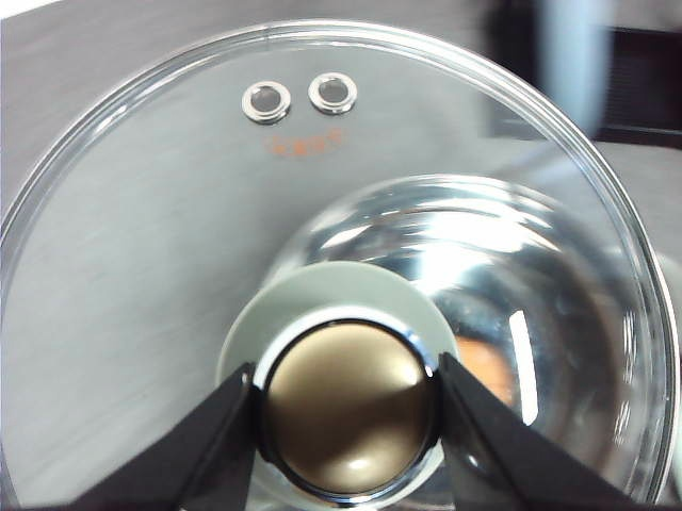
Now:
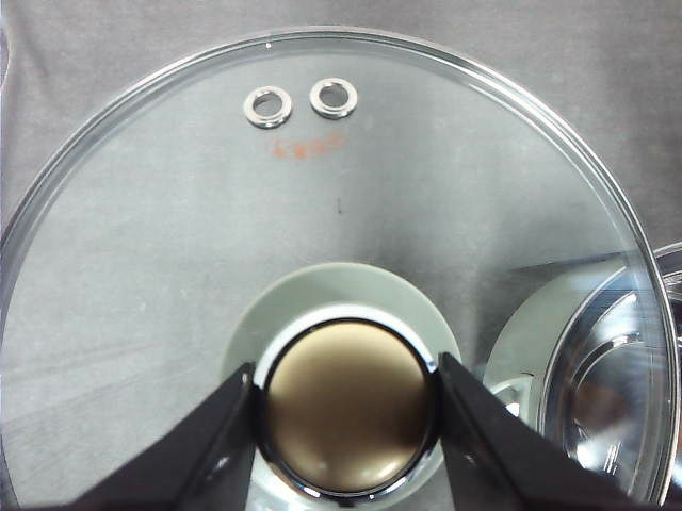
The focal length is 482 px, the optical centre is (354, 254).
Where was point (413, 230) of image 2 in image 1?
[182, 265]
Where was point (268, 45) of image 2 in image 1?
moved
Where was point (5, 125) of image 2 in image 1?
out of view
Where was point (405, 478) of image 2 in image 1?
moved
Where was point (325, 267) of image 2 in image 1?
moved
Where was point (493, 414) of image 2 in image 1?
on the gripper
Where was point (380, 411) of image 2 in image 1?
moved
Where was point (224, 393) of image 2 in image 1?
on the gripper
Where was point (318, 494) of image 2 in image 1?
moved
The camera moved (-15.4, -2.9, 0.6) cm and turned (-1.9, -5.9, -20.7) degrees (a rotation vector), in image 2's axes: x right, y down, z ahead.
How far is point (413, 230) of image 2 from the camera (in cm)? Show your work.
In image 1: (182, 265)
Lens distortion: small
Corrected for the turn = (182, 265) rotated by (1.9, 5.9, 20.7) degrees = (245, 198)
Disparity in x = 245 - 413 = -168 px
Pixels from centre = 245 - 354 = -109 px
Depth = (focal length * move right - pixels from centre * move ahead) / disparity = (482 * (-15.4) - (-109) * 0.6) / (-168) = (-7422.8 - (-65.4)) / (-168) = -7357.4 / (-168) = 43.8 cm
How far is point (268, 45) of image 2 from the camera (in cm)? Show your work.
In image 1: it moved, so can't triangulate
Estimated depth ~ 17.2 cm
